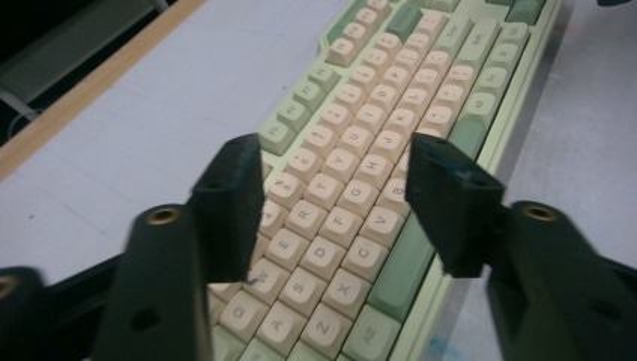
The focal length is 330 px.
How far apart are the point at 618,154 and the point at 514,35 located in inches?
3.78

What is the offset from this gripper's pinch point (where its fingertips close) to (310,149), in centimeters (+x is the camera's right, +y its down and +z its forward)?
(-1.0, -1.4, 8.6)

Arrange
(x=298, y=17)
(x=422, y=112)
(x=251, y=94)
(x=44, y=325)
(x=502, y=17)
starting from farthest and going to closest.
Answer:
(x=298, y=17) → (x=251, y=94) → (x=502, y=17) → (x=422, y=112) → (x=44, y=325)

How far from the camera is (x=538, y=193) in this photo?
0.596ft

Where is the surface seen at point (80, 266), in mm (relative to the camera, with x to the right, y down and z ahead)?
(-166, 60, 225)

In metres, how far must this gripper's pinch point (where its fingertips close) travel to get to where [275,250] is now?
0.073

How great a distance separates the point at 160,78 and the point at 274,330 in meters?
0.295

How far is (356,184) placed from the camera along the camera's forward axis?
0.176 metres

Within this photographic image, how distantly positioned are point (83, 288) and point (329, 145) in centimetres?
14.5

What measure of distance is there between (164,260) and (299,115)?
0.511 feet

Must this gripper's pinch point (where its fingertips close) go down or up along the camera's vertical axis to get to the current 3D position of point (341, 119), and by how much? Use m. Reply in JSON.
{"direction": "up", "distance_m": 0.033}

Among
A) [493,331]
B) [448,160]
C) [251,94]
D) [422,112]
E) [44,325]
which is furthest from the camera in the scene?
[251,94]

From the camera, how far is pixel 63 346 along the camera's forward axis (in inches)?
2.52

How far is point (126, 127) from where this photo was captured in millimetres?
304

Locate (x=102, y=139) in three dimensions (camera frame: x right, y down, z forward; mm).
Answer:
(-201, -39, 301)

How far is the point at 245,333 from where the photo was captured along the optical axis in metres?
0.146

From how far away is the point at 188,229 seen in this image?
7.1 cm

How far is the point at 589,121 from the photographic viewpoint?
199 mm

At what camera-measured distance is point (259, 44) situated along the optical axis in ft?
1.086

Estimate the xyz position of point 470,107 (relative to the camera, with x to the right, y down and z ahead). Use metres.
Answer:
(0.088, -0.043, 0.189)

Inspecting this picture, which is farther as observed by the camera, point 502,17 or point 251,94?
point 251,94

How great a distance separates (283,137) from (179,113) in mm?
149

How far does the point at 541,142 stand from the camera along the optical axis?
0.652ft

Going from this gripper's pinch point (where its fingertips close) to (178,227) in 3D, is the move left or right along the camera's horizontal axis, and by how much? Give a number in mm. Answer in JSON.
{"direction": "left", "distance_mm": 35}

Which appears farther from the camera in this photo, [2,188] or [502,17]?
[2,188]

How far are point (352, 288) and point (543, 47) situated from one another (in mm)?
204

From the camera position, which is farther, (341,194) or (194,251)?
(341,194)
